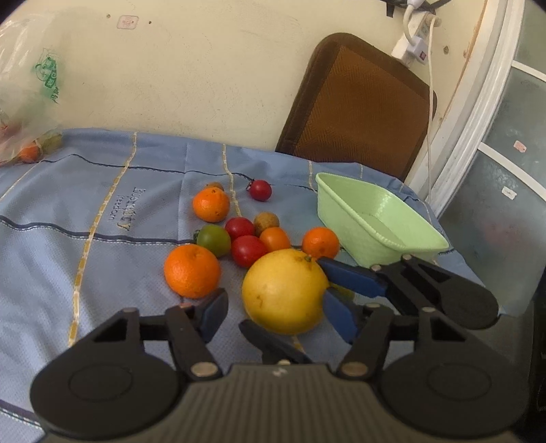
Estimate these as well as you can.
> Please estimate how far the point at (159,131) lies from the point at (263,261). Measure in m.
0.352
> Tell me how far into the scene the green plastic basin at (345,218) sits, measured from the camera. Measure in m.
0.286
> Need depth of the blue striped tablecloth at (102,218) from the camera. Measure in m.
0.202
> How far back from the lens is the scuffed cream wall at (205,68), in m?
0.337
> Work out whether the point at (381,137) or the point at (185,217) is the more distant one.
point at (381,137)
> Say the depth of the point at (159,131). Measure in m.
0.380
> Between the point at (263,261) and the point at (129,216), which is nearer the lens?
point at (263,261)
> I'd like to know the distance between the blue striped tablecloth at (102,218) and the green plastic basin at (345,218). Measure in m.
0.260
